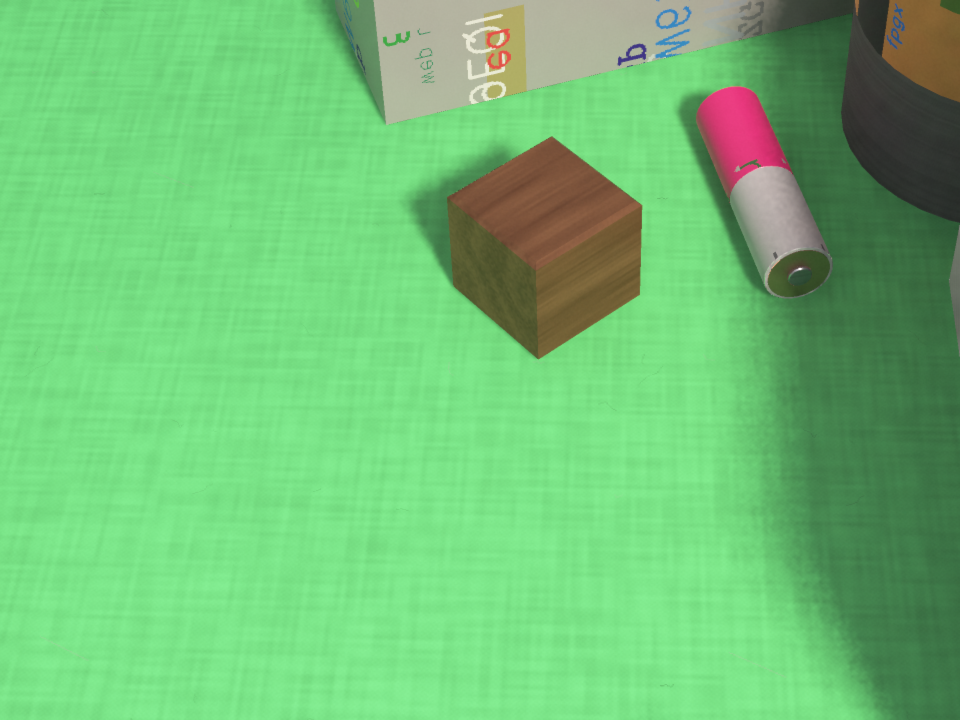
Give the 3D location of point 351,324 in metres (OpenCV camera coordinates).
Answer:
(-0.033, -0.009, 0.512)

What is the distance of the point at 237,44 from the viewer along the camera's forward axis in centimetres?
59.1

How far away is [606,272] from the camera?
49.6cm

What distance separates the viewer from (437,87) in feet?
1.833

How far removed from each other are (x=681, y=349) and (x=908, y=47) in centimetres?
9.6

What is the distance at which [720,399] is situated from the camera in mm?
490

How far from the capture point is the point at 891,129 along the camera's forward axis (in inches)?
20.59

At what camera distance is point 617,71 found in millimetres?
576

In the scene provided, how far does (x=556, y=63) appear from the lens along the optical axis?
56.6cm

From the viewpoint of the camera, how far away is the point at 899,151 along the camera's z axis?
0.525 m

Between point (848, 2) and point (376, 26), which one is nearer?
point (376, 26)

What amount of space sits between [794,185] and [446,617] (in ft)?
0.502

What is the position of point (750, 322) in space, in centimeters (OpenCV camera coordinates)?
(6.9, -1.0, 50.7)

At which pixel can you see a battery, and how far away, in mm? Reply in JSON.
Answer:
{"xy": [763, 193], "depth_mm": 513}

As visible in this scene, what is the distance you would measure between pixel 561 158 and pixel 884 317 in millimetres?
92

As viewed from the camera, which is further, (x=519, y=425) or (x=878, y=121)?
(x=878, y=121)

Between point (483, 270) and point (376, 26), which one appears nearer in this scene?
point (483, 270)

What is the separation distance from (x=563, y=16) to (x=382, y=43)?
53mm
